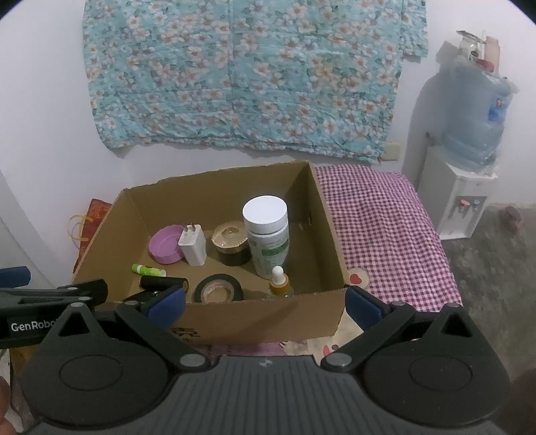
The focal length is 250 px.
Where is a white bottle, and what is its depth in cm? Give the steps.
Position in the image: (269, 236)
Edge pixels: (248, 241), (288, 232)
Size in pixels = sqrt((288 - 248)^2 + (241 - 232)^2) = 41 px
Physical size ≈ 4.7 cm
Distance from the camera = focal length * physical size / size in pixels = 250 * 4.7 / 41 = 28.7 cm
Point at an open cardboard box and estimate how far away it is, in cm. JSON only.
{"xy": [261, 321], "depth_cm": 21.8}
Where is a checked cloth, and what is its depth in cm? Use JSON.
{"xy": [385, 234], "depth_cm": 36.6}
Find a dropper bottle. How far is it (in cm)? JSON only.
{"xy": [280, 284], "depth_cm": 23.2}
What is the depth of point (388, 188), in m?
0.437
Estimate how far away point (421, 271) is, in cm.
30.6
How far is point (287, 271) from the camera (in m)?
0.341
